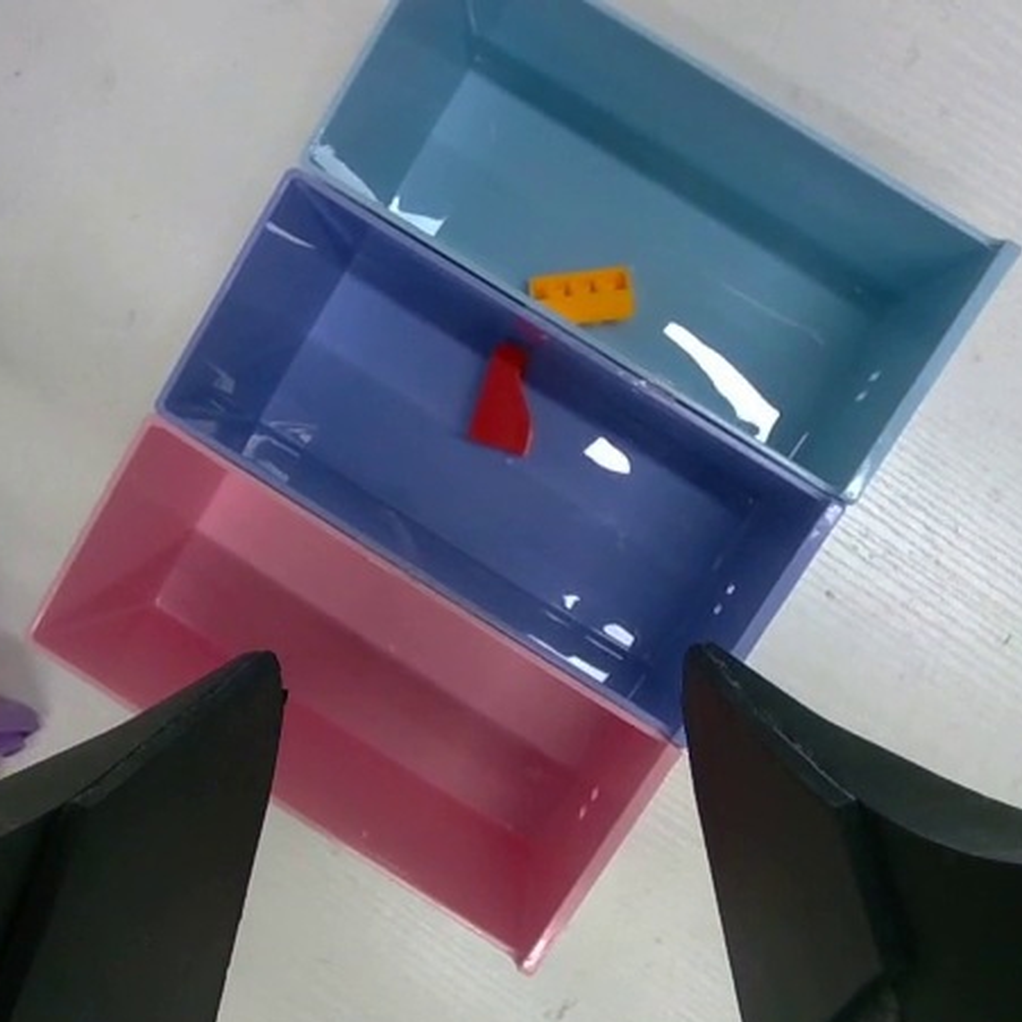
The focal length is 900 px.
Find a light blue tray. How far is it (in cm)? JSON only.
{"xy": [540, 137], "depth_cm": 28.9}
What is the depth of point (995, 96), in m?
0.280
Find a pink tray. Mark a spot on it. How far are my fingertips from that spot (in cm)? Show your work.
Where the fingertips would meet: pixel (480, 666), depth ~ 14.9 cm
Pink tray: pixel (445, 753), depth ~ 30.7 cm
Ahead = object depth - fingertip depth = 30.7 - 14.9 = 15.8 cm
Right of the fingertips ~ -1.8 cm
Down from the fingertips ~ 5.0 cm
Distance = sqrt(ahead**2 + right**2 + down**2) = sqrt(15.8**2 + (-1.8)**2 + 5.0**2) = 16.7 cm
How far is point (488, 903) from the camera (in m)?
0.252
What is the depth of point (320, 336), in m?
0.299
